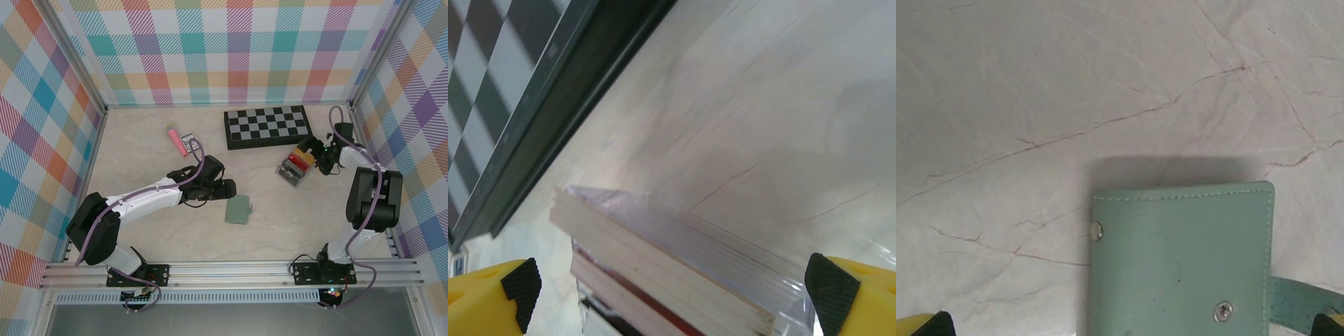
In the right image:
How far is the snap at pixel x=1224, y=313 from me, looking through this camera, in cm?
Its depth is about 18.4 centimetres.

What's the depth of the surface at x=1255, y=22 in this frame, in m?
That's 0.200 metres.

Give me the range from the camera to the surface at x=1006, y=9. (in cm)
Close to 16.1 centimetres.

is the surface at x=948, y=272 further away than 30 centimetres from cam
no

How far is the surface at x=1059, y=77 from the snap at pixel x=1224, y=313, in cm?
11.3 centimetres

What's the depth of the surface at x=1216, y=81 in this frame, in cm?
The depth is 19.5 centimetres.

